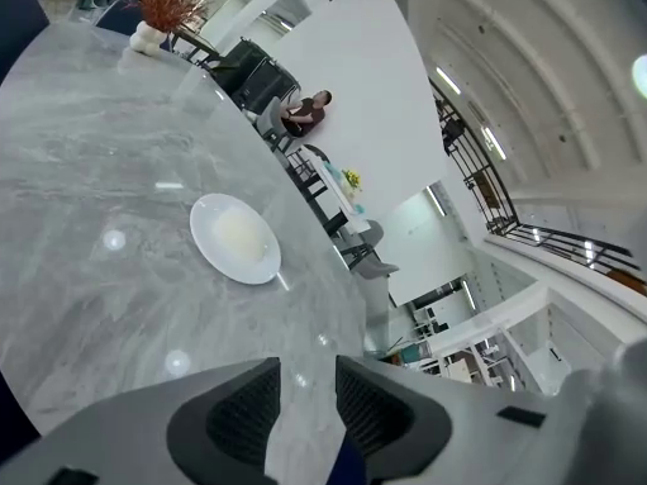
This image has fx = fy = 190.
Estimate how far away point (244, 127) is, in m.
0.533
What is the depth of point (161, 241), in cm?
17.5
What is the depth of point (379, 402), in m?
0.062
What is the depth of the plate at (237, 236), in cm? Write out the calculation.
Physical size ≈ 16.0 cm
Opposite edges: (196, 201), (273, 278)
Size in the image = √((273 - 196)² + (278 - 201)²) = 109 px
Depth = focal length × physical size / size in the image = 190 × 16.0 / 109 = 27.9 cm
